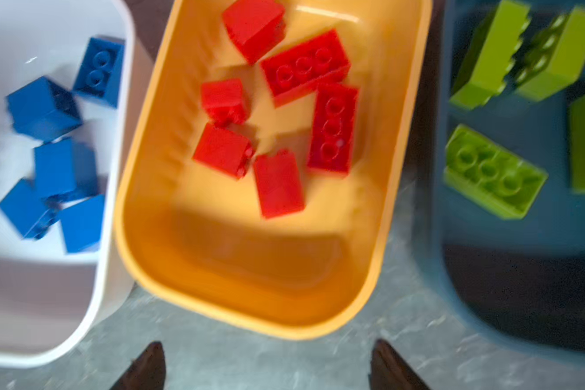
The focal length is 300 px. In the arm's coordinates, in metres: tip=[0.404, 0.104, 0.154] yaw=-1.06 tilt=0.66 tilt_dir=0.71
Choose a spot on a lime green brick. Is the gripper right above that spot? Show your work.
Lime green brick: at (556, 56)
Going straight down, the gripper lands at: (285, 300)
Offset right in the picture ≈ 0.185 m
Offset up in the picture ≈ 0.151 m
Picture right, in the arm's axes = (cos(yaw), sin(yaw)) = (cos(-1.06), sin(-1.06)) = (0.489, -0.872)
Picture up, in the arm's axes = (-sin(yaw), cos(yaw)) = (0.872, 0.489)
Move = offset right × picture right + offset up × picture up = 0.185 × (0.489, -0.872) + 0.151 × (0.872, 0.489) = (0.222, -0.087) m
Target = tip + move = (0.404, 0.104) + (0.222, -0.087) = (0.626, 0.017) m
Length of the move = √(0.222² + (-0.087)²) = 0.238 m
Lined up (within 0.02 m)? 0.238 ≥ 0.02, so no
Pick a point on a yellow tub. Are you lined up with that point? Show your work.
Yellow tub: at (281, 276)
Going straight down, the gripper lands at: (285, 300)
Offset right in the picture ≈ -0.005 m
Offset up in the picture ≈ 0.012 m
Picture right, in the arm's axes = (cos(yaw), sin(yaw)) = (cos(-1.06), sin(-1.06)) = (0.489, -0.872)
Picture up, in the arm's axes = (-sin(yaw), cos(yaw)) = (0.872, 0.489)
Move = offset right × picture right + offset up × picture up = -0.005 × (0.489, -0.872) + 0.012 × (0.872, 0.489) = (0.008, 0.010) m
Target = tip + move = (0.404, 0.104) + (0.008, 0.010) = (0.412, 0.114) m
Length of the move = √(0.008² + 0.010²) = 0.013 m
Lined up (within 0.02 m)? 0.013 < 0.02, so yes
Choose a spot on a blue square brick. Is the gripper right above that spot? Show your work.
Blue square brick: at (42, 104)
Going straight down, the gripper lands at: (285, 300)
Offset right in the picture ≈ -0.192 m
Offset up in the picture ≈ 0.140 m
Picture right, in the arm's axes = (cos(yaw), sin(yaw)) = (cos(-1.06), sin(-1.06)) = (0.489, -0.872)
Picture up, in the arm's axes = (-sin(yaw), cos(yaw)) = (0.872, 0.489)
Move = offset right × picture right + offset up × picture up = -0.192 × (0.489, -0.872) + 0.140 × (0.872, 0.489) = (0.028, 0.236) m
Target = tip + move = (0.404, 0.104) + (0.028, 0.236) = (0.432, 0.340) m
Length of the move = √(0.028² + 0.236²) = 0.238 m
Lined up (within 0.02 m)? 0.238 ≥ 0.02, so no
